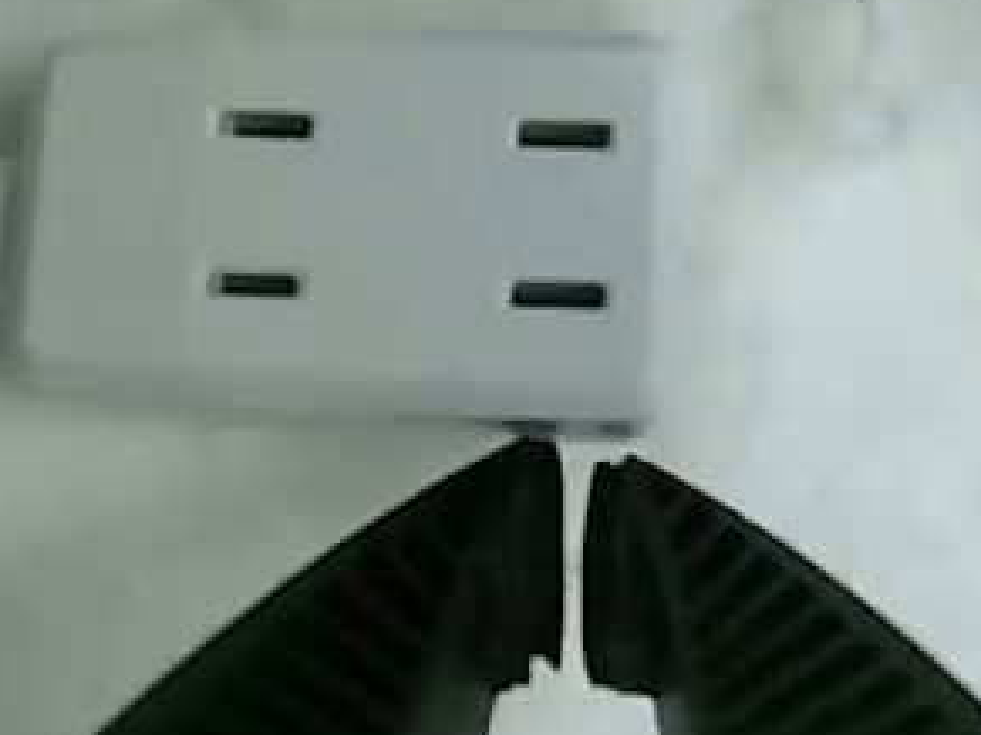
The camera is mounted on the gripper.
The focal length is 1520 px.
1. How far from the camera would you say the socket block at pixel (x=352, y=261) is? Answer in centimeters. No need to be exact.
12
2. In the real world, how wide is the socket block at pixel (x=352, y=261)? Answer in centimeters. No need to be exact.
3
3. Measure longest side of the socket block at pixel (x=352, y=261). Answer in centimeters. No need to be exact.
5
